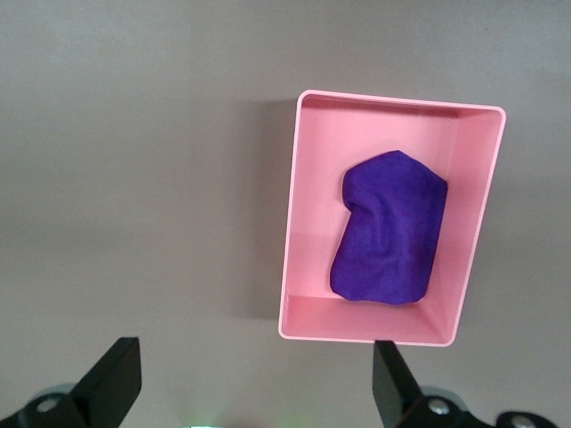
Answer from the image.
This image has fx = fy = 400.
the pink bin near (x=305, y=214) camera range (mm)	588
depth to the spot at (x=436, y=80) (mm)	532
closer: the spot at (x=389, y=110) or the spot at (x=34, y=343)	spot at (x=389, y=110)
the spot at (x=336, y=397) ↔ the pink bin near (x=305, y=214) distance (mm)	342
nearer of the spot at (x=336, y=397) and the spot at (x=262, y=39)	spot at (x=262, y=39)
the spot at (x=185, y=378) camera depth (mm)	674
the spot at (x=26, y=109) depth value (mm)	533
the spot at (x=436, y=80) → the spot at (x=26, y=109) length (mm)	562
